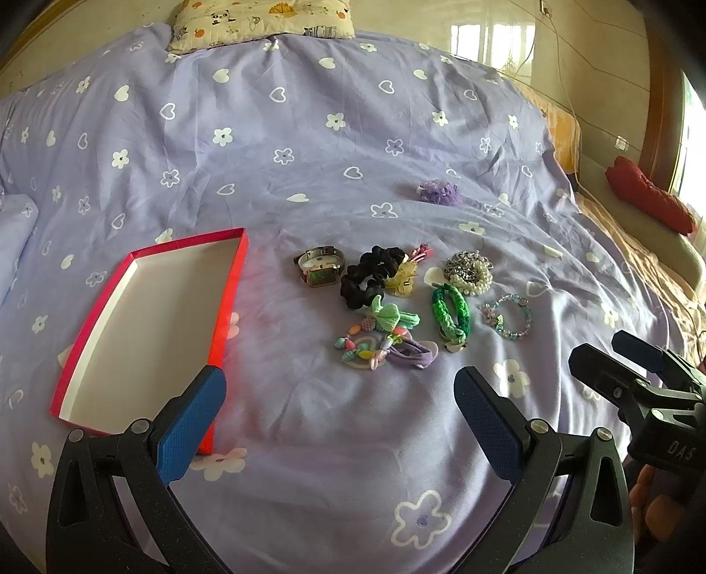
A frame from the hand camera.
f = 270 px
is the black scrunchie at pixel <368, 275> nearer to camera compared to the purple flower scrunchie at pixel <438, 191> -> Yep.
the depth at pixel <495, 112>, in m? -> 0.515 m.
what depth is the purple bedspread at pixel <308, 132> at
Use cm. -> 51.4 cm.
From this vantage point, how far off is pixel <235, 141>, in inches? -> 18.8 in.
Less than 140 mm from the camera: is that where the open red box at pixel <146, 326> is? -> Nope.
